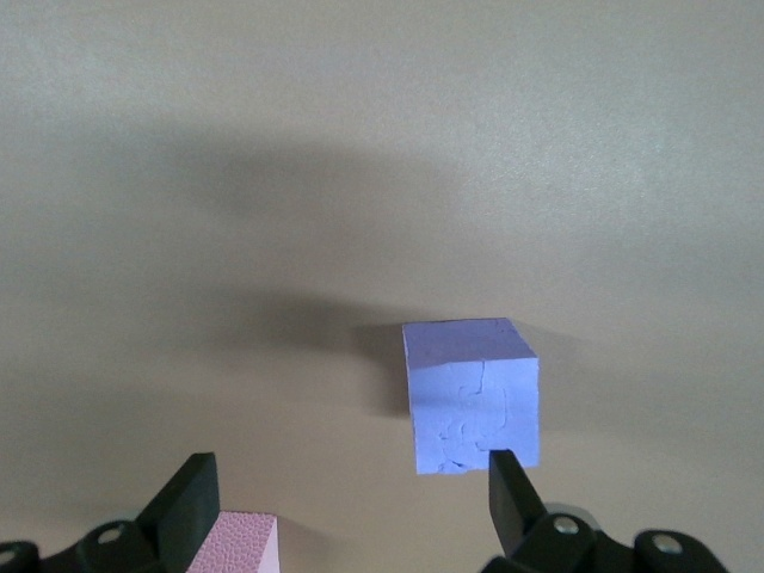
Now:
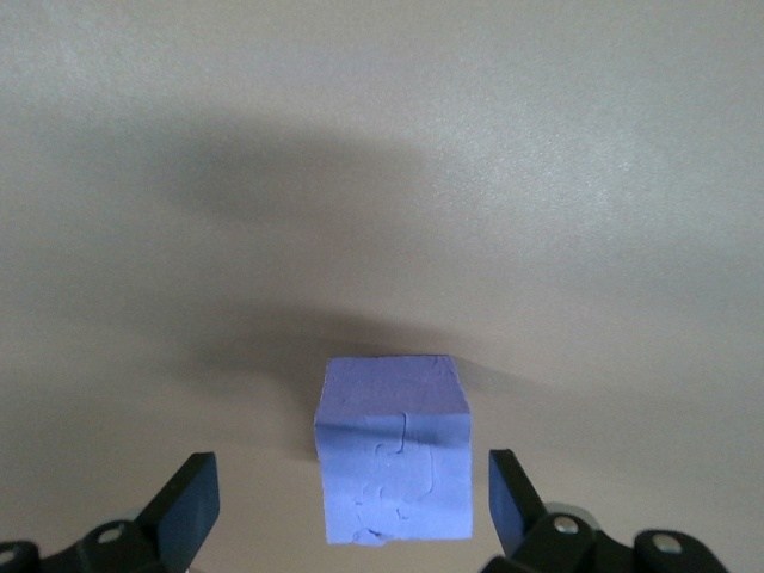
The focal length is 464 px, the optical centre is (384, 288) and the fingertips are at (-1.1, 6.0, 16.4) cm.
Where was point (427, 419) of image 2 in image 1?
[502, 363]
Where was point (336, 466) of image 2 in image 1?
[425, 406]
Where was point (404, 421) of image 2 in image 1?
[482, 366]
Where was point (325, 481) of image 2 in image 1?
[416, 420]
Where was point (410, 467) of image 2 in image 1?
[487, 405]
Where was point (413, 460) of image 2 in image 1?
[490, 399]
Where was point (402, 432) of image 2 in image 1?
[481, 375]
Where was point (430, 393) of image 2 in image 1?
[499, 345]
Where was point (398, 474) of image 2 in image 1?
[477, 412]
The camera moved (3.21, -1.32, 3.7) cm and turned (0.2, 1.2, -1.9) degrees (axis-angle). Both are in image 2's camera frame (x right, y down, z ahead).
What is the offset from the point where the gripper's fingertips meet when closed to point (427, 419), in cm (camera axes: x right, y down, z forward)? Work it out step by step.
In image 1: (502, 363)
Lens distortion: small
With the camera's turn undone = (502, 363) rotated by (-0.2, -1.2, 1.9) degrees = (489, 368)
Shift in x = 489 - 427 = 62 px
Pixels from centre = 489 - 384 = 105 px
Depth = (focal length * move right - pixels from centre * move ahead) / shift = (464 * 3.21 - 105 * 3.7) / 62 = (1489.44 - 388.5) / 62 = 1100.94 / 62 = 17.8 cm
Right of the camera = (x - centre x) * depth / focal length = (427 - 384) * 17.8 / 464 = 1.6 cm
Down from the camera = (y - centre y) * depth / focal length = (419 - 288) * 17.8 / 464 = 5.0 cm
From the fingertips = (right, down, depth) - fingertips = (1.6, 5.0, 17.8) - (-1.1, 6.0, 16.4) = (2.7, -1.0, 1.4) cm
Between the fingers? maybe
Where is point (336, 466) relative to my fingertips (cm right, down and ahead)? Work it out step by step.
In image 1: (425, 406)
Lens distortion: small
With the camera's turn undone = (425, 406) rotated by (-0.2, -1.2, 1.9) degrees = (411, 409)
Shift in x = 411 - 336 = 75 px
Pixels from centre = 411 - 384 = 27 px
Depth = (focal length * move right - pixels from centre * move ahead) / shift = (464 * 3.21 - 27 * 3.7) / 75 = (1489.44 - 99.9) / 75 = 1389.54 / 75 = 18.5 cm
Right of the camera = (x - centre x) * depth / focal length = (336 - 384) * 18.5 / 464 = -1.9 cm
Down from the camera = (y - centre y) * depth / focal length = (466 - 288) * 18.5 / 464 = 7.1 cm
From the fingertips = (right, down, depth) - fingertips = (-1.9, 7.1, 18.5) - (-1.1, 6.0, 16.4) = (-0.8, 1.1, 2.1) cm
Between the fingers? no
